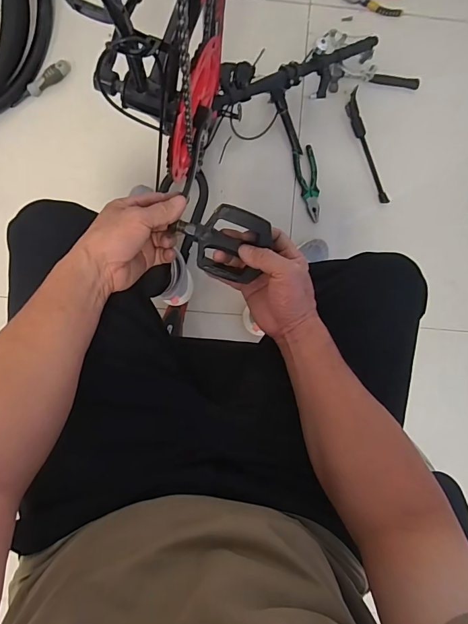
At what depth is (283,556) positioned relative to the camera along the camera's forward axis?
0.982ft

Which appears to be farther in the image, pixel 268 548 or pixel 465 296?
pixel 465 296

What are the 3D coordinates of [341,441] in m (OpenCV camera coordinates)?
(0.106, 0.129, 0.376)

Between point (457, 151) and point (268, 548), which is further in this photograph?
point (457, 151)

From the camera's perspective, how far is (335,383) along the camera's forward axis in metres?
0.399

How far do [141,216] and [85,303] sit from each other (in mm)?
108

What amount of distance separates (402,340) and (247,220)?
0.246 meters

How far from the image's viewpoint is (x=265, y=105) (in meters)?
0.951

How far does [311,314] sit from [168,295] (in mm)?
485

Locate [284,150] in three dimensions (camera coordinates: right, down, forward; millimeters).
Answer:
(126, -405, 972)

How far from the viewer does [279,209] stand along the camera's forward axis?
3.274 ft

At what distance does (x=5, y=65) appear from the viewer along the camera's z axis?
2.911 feet

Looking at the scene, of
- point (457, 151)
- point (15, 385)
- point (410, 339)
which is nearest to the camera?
point (15, 385)

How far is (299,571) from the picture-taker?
296mm

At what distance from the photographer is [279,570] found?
0.948ft

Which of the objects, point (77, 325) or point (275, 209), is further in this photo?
point (275, 209)

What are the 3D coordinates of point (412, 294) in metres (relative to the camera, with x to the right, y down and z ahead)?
(0.224, -0.021, 0.487)

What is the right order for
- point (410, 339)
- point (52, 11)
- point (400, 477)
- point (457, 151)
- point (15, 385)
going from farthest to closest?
point (457, 151) → point (52, 11) → point (410, 339) → point (400, 477) → point (15, 385)

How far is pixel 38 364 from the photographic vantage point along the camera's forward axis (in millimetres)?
318

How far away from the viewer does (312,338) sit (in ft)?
1.383

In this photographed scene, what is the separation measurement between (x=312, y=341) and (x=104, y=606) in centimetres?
29.8

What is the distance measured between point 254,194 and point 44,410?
81.9 centimetres

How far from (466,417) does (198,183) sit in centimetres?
95.9
